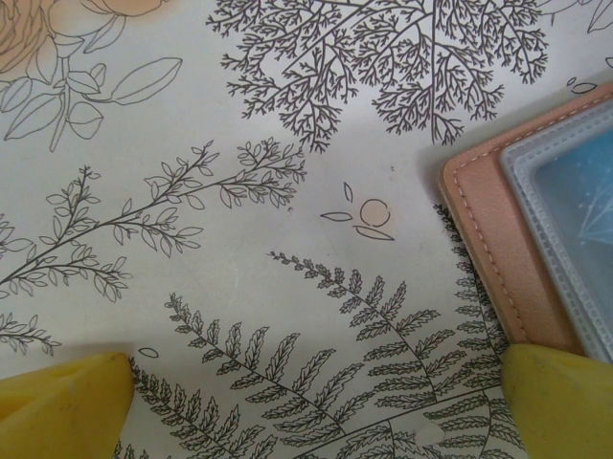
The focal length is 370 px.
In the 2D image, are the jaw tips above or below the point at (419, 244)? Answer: The jaw tips appear below the point at (419, 244) in the 2D image.
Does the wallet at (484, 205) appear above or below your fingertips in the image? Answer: In the image, the wallet at (484, 205) is above the fingertips.
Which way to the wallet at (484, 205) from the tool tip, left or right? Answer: That's right.
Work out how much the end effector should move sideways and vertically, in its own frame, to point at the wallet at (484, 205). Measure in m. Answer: You'd move 0.039 metres to the right and 0.039 metres up.
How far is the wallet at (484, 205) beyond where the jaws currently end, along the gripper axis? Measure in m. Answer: 0.013 metres ahead.
